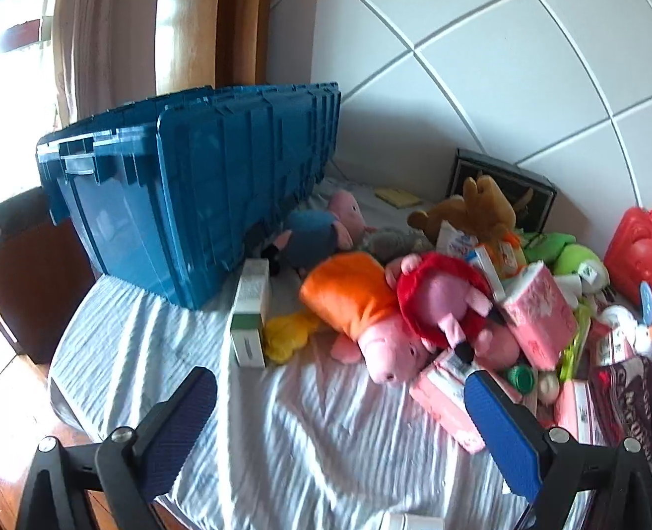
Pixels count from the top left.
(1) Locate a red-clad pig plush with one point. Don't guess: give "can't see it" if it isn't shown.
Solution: (443, 295)
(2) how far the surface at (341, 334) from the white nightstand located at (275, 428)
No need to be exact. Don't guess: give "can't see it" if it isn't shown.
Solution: can't see it
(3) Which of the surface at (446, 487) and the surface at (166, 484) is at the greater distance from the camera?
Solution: The surface at (446, 487).
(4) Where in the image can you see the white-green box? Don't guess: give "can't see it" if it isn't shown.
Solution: (249, 314)
